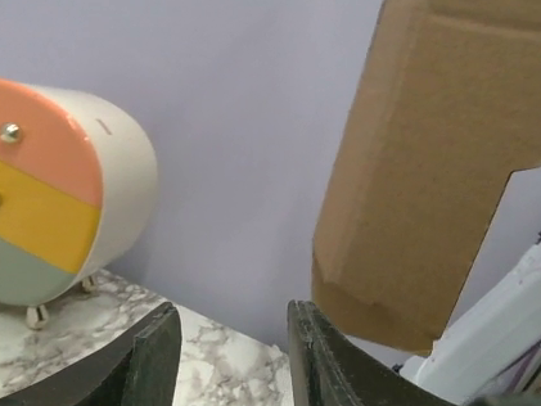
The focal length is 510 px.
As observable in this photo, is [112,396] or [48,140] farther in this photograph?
[48,140]

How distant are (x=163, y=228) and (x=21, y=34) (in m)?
0.35

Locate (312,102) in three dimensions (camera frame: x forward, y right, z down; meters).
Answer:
(0.735, 0.060, -0.142)

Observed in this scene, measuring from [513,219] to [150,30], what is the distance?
0.59 m

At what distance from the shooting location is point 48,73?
0.77 metres

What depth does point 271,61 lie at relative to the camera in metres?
0.73

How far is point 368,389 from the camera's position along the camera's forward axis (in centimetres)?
8.0

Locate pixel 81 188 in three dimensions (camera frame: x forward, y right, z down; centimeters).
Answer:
(51.0, -19.2, -1.5)

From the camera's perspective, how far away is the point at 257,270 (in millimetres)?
796

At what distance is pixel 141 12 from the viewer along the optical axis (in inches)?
28.95

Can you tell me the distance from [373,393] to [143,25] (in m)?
0.75

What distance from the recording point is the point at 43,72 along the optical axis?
768mm

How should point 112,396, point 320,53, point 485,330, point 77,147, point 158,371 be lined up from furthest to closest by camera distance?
1. point 320,53
2. point 77,147
3. point 485,330
4. point 158,371
5. point 112,396

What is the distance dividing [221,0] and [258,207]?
11.63 inches

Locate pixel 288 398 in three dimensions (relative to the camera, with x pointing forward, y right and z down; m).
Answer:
(0.660, 0.024, 0.264)

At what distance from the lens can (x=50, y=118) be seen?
1.655ft

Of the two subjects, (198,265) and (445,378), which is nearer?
(445,378)

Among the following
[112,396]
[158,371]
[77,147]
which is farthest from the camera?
[77,147]

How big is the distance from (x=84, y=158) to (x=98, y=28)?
324mm

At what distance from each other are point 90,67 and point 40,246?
1.117 ft

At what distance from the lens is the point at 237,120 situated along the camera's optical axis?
0.75 meters

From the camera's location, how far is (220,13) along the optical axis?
2.378 ft
